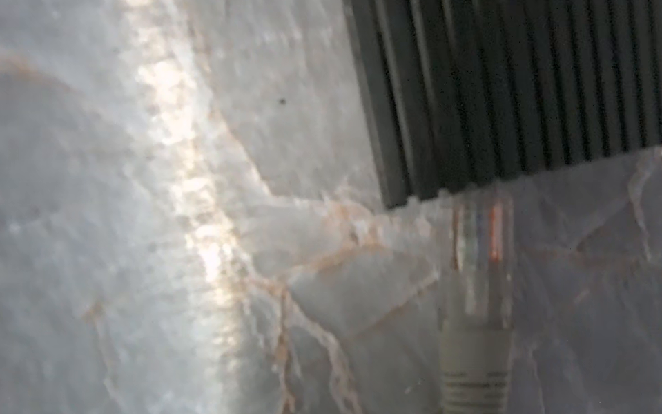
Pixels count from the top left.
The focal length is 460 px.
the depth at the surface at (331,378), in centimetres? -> Approximately 9.6 centimetres
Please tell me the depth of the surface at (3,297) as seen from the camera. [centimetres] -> Approximately 9.8 centimetres
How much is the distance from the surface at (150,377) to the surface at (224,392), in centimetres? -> Approximately 1.3 centimetres
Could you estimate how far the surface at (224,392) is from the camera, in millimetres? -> Approximately 99 millimetres
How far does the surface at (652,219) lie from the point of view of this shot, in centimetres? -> Approximately 8.4 centimetres
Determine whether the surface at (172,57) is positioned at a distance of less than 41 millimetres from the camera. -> No
